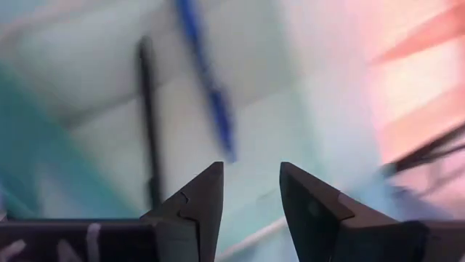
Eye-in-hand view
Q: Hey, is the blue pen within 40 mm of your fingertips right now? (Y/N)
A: N.
